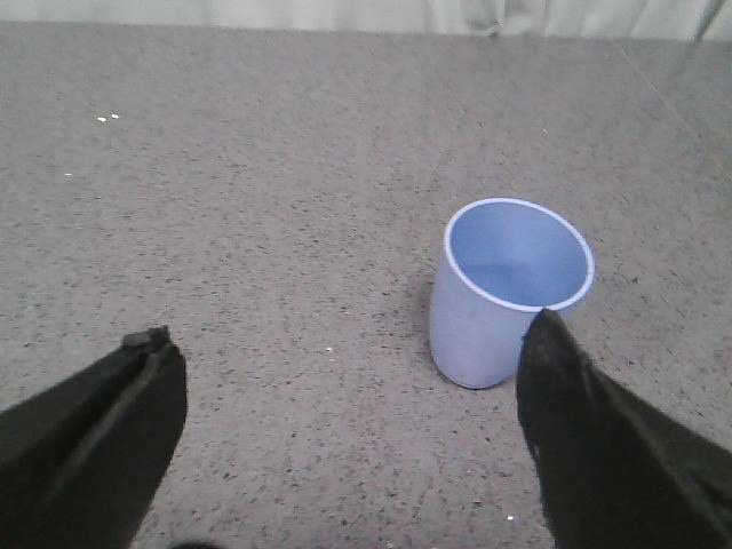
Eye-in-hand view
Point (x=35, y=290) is 0 mm above the counter.
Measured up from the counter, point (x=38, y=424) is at 244 mm.
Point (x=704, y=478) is 250 mm above the counter.
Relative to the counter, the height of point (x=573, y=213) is 0 mm.
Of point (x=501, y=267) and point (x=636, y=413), point (x=636, y=413) is higher.
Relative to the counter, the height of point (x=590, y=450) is 233 mm.
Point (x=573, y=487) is 226 mm above the counter.
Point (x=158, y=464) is 217 mm above the counter.
